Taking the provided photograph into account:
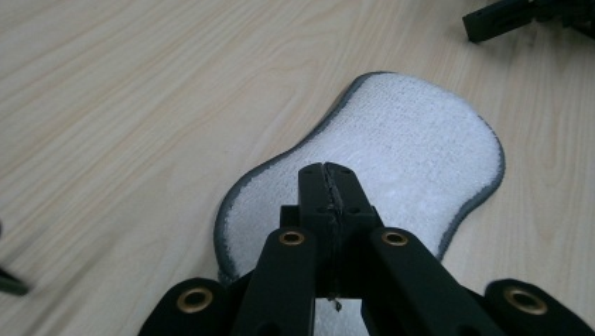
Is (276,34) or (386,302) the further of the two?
(276,34)

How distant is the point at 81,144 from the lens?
15.6cm

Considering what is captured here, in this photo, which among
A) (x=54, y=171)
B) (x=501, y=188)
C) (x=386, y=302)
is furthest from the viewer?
(x=501, y=188)

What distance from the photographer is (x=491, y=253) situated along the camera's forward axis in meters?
0.156

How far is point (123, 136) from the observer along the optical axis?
162 millimetres

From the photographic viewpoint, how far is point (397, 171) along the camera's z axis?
0.152 metres

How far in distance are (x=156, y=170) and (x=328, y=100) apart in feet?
0.355

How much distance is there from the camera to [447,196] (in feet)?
0.494

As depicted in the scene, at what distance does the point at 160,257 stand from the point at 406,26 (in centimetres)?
24.2

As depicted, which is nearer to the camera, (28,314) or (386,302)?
(386,302)

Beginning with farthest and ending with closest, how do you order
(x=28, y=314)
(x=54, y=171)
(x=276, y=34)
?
(x=276, y=34) > (x=54, y=171) > (x=28, y=314)

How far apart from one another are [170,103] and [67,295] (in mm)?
106

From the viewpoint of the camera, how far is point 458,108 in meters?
0.183

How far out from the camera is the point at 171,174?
15.5cm

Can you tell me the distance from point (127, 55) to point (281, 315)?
199 mm

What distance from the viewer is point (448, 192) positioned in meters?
0.152

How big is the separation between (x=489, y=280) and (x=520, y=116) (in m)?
0.125

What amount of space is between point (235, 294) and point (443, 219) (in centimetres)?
11.7

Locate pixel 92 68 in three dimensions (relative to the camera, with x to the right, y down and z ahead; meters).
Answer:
(-0.123, -0.060, 0.182)

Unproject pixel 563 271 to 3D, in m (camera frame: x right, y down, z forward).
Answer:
(0.136, 0.053, 0.156)

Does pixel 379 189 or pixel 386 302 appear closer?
pixel 386 302

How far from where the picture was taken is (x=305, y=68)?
20.6 centimetres

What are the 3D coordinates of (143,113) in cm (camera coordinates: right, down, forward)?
(-8.6, -3.0, 17.1)
